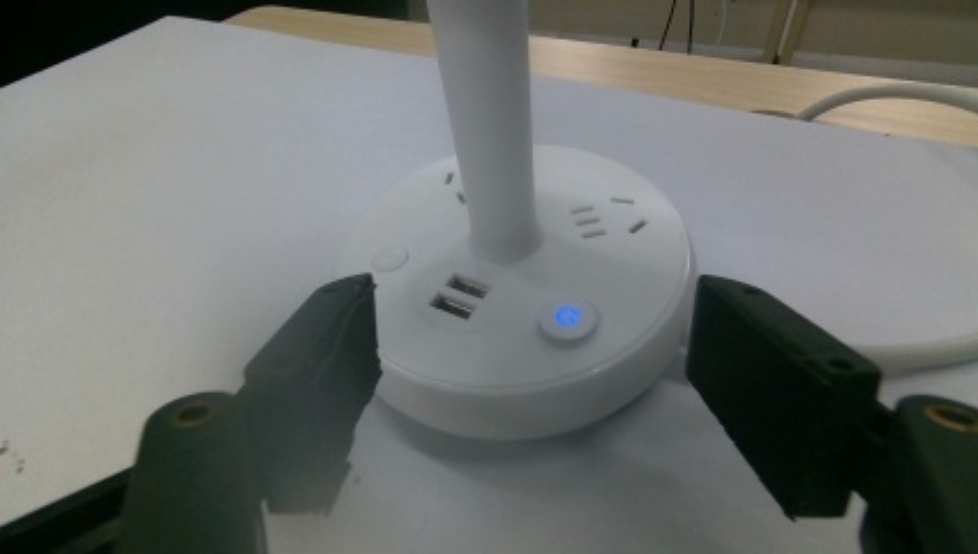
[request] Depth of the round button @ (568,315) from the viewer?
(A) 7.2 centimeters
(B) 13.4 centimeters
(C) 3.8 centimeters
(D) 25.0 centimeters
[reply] B
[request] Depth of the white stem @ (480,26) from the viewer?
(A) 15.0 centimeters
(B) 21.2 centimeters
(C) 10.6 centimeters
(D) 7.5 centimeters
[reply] C
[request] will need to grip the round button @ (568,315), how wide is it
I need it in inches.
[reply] 0.6 inches.
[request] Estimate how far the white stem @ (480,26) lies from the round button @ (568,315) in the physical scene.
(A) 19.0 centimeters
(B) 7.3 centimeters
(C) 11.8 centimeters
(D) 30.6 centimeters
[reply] B
